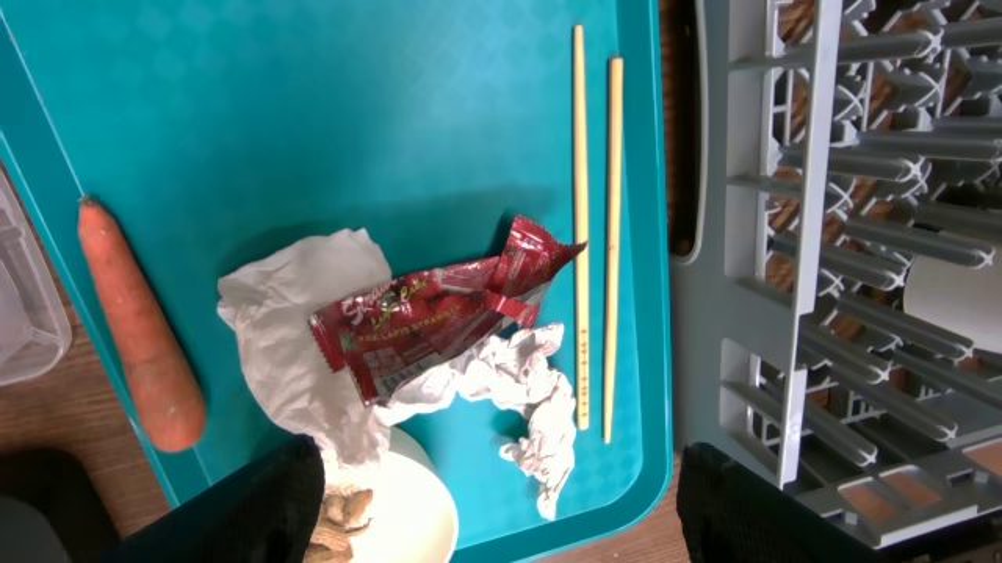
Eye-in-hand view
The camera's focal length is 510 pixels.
**I need the white tissue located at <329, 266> at the carrot. Do I move it left or right in the picture?**
left

**Using the wrist camera's axes, express the position of the white tissue located at <329, 266> relative to the teal tray located at <262, 122> as left/right, up/down and forward/back distances. Use cm. Roughly is fine.**
3 right / 7 down / 2 forward

**Would a person carrying the shiny red snack wrapper over to the carrot have to move it toward the right or the left side of the photo?**
left

**The teal tray located at <262, 122> is the goal: which vertical direction on screen gets the shiny red snack wrapper there?**
up

**As the frame is displayed, does the carrot sit down or up from the teal tray located at <262, 122>?**
down

